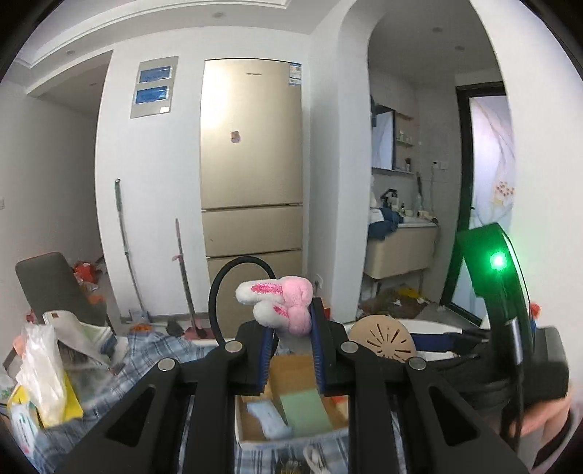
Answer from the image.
Of pixel 262,181 and the green sponge at 306,410, the more remote from the camera is pixel 262,181.
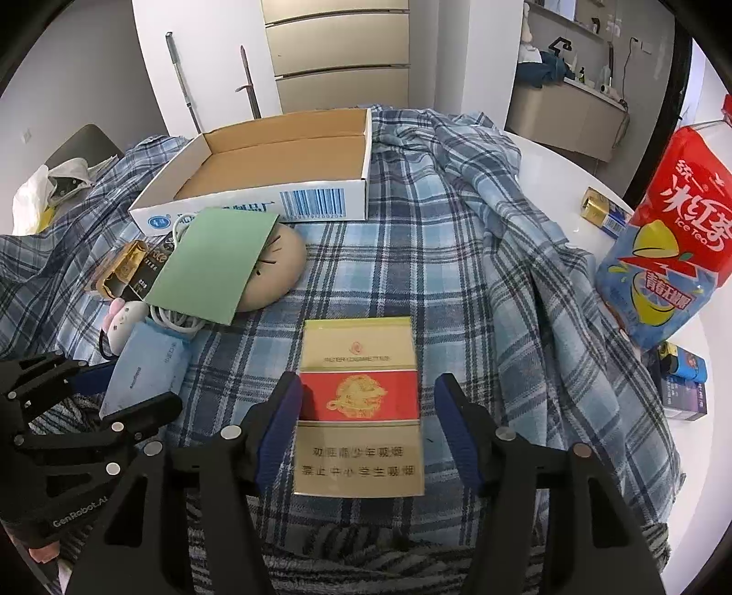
Of the tan round plush at 279,270 and pixel 402,95, the more remote from the camera is pixel 402,95.
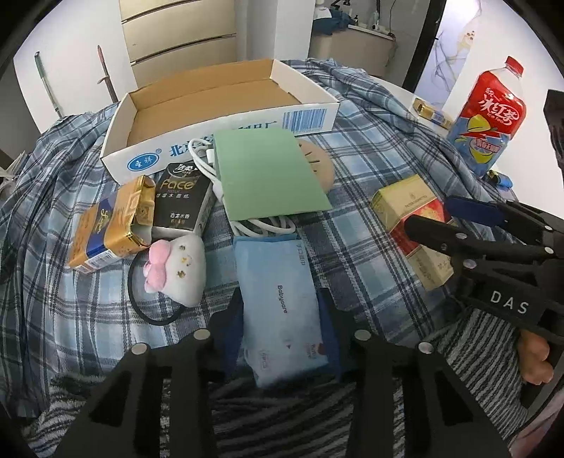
Of pixel 278,142 and the black Face tissue pack at 183,200, the more remote from the camera is pixel 278,142.
